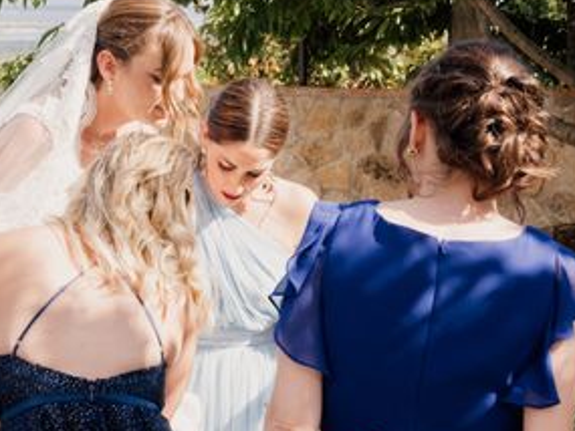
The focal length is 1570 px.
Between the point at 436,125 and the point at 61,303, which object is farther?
the point at 61,303

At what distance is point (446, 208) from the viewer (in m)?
2.82

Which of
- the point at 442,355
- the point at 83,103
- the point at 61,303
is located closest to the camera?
the point at 442,355

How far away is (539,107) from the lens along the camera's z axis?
282 cm

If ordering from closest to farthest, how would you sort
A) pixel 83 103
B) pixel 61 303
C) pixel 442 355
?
1. pixel 442 355
2. pixel 61 303
3. pixel 83 103

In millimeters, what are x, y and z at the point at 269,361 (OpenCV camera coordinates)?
(-53, 431, 4639)

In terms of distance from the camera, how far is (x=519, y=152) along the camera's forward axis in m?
2.76

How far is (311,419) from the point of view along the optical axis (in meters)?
2.83

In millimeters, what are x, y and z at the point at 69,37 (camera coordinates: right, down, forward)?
(-627, -515, 4580)

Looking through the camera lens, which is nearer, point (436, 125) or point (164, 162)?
point (436, 125)

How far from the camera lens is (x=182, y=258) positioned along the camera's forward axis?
3.54 m

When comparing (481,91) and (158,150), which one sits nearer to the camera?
(481,91)

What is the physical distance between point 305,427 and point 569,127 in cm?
935

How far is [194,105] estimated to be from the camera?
460 centimetres

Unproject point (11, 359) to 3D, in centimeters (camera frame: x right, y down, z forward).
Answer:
(-58, 31, 337)

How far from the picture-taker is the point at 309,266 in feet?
9.24

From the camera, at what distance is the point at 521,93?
2.78 m

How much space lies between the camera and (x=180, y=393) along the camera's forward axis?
12.2 feet

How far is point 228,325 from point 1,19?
32.3ft

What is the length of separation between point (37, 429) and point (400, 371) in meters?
1.00

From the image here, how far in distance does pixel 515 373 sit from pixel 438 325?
0.17 m

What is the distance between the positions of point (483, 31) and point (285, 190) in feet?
24.9

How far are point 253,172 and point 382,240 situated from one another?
6.27ft
